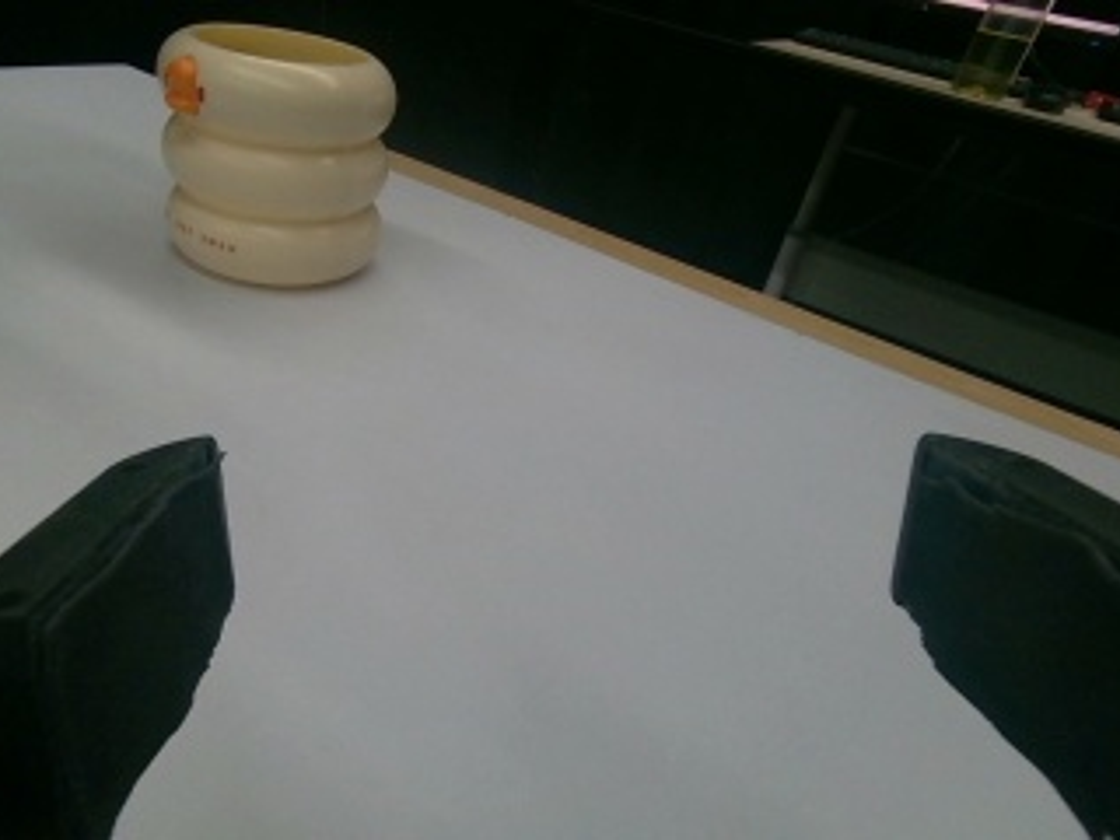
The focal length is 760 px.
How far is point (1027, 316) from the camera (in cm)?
149.1
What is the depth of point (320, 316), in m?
0.344
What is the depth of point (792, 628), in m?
0.232
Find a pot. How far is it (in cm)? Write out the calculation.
Pixel: (274, 155)
Edge pixels: (162, 155), (383, 155)
Span in pixels = 383 - 162 = 221 px
Actual span ≈ 9.6 cm
Depth = focal length · actual span / span in pixels = 760 · 9.6 / 221 = 33.0 cm
